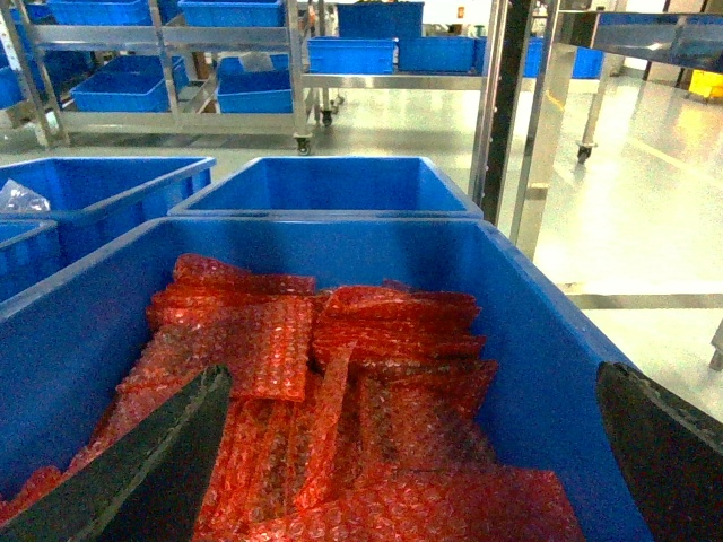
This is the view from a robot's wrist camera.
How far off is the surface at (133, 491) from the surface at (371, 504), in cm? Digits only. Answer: 18.1
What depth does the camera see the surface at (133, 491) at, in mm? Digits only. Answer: 65
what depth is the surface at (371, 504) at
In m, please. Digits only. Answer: 0.224
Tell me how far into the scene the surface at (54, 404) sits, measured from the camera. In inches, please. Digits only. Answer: 11.5
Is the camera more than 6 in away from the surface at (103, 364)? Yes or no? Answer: yes
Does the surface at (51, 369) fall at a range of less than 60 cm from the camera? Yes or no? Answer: yes
